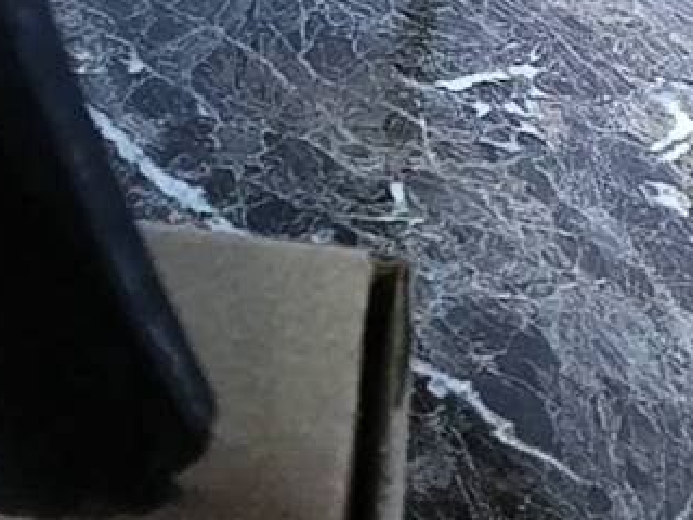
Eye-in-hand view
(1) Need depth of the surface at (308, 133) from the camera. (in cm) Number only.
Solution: 20.8
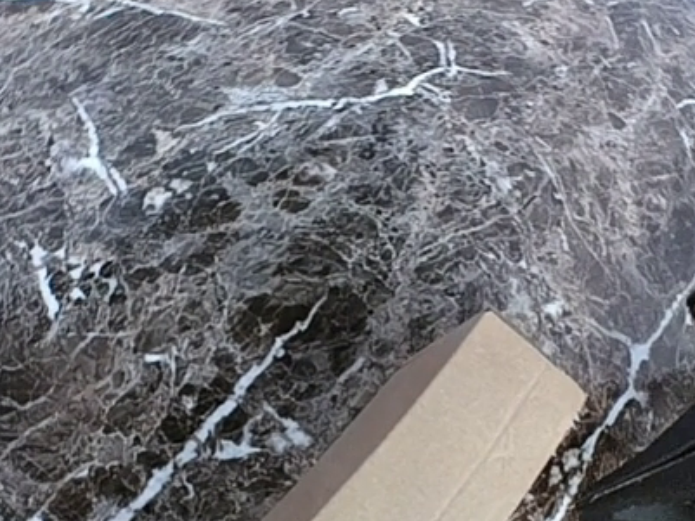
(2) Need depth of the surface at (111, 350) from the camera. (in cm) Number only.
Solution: 25.6
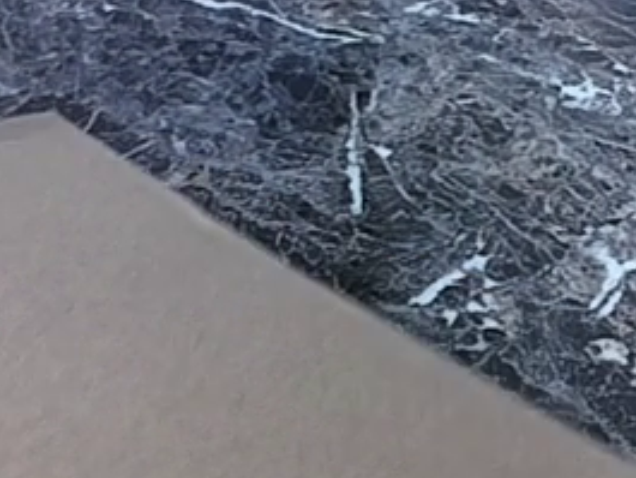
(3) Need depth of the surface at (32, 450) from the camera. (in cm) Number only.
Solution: 6.8
